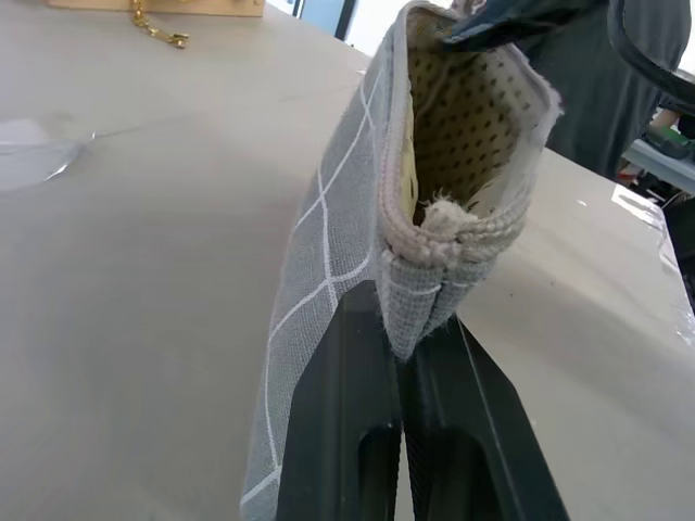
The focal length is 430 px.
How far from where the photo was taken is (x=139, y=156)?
245mm

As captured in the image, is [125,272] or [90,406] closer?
[90,406]

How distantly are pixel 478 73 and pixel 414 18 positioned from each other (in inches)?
0.94

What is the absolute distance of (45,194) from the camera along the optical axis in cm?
19.7

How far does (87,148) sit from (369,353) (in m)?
0.24

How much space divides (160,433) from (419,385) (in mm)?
102

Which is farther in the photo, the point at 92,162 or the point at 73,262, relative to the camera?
the point at 92,162

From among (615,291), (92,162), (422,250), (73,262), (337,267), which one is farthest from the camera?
(615,291)

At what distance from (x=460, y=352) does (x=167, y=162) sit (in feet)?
0.76

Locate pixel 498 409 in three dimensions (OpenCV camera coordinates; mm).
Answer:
(21, 20, 60)

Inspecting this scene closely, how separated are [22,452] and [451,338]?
0.12 m

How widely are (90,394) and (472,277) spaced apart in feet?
0.42

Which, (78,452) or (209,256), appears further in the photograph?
(209,256)

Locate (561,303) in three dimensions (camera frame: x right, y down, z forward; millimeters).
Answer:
(139, 25, 277)

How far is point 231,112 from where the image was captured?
32.8cm

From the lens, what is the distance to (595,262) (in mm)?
346

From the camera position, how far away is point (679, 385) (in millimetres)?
247

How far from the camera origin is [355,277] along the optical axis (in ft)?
0.36

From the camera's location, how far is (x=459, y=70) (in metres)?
0.12

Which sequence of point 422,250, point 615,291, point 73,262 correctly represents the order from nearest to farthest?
point 422,250
point 73,262
point 615,291

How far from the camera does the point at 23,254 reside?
6.56 inches

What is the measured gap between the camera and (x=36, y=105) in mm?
249

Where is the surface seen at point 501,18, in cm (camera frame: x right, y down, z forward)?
(3.9, -6.2, 10.7)
